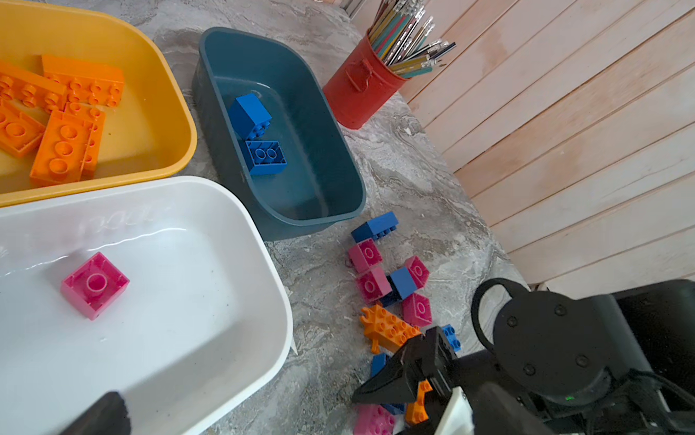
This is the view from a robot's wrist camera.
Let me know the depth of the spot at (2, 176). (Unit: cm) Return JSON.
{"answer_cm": 23.7}
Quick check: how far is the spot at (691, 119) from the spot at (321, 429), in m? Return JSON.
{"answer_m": 0.718}
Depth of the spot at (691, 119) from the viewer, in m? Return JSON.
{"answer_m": 0.636}
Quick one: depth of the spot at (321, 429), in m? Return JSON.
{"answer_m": 0.334}
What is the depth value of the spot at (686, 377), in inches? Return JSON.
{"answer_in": 9.9}
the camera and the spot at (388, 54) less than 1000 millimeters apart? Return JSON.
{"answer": true}
